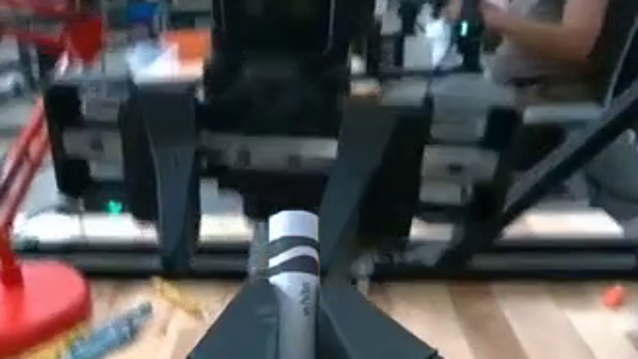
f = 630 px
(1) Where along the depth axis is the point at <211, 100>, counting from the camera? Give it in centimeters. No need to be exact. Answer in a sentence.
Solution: The point at <211, 100> sits about 25 centimeters away.
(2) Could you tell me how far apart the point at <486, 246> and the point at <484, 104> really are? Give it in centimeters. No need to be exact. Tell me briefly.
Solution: Close to 47 centimeters.
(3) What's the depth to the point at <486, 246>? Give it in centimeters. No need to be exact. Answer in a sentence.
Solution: The depth is 69 centimeters.
